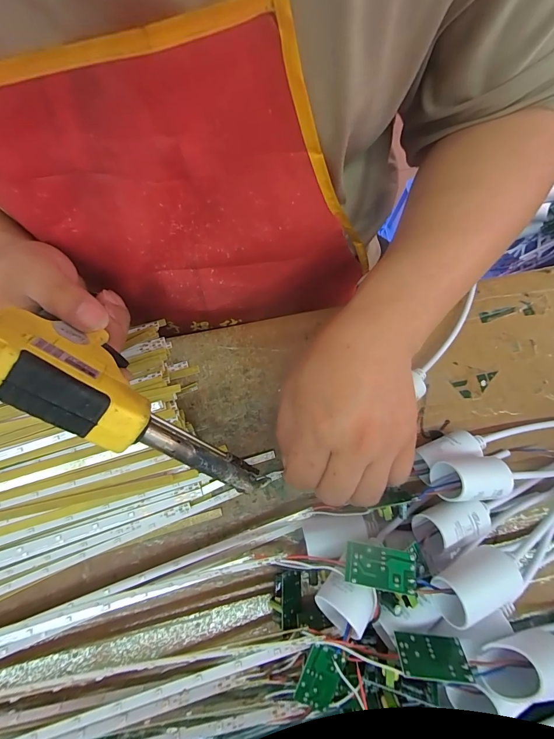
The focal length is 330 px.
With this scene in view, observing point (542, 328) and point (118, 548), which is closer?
point (118, 548)

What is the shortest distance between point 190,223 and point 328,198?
99 millimetres

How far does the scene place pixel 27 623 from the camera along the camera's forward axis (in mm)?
214

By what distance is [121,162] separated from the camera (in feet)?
0.64

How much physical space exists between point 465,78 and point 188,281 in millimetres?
231

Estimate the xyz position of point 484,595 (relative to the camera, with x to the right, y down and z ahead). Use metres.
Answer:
(0.110, 0.119, 0.175)

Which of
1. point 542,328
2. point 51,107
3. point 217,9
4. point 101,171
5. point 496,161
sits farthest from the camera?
point 542,328

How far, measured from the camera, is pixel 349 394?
190mm

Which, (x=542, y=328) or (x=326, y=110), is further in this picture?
(x=542, y=328)

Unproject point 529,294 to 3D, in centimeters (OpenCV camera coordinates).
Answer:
(23.0, -6.8, 30.2)

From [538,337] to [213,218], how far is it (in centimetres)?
29.3

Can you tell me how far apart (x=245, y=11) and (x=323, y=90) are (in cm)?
4.9

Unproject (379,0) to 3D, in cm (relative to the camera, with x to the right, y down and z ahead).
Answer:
(4.5, -16.4, 14.7)

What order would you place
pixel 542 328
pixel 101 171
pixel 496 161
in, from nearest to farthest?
pixel 101 171, pixel 496 161, pixel 542 328

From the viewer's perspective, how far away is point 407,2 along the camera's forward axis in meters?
0.15

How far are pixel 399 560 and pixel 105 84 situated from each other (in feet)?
0.98

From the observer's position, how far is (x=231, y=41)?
0.15 meters

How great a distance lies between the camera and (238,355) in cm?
28.7

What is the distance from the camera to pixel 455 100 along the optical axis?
0.23 metres

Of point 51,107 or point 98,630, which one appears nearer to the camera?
point 51,107

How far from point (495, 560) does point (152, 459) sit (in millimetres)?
227

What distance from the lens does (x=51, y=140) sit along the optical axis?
188 mm

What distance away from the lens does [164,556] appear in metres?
0.24
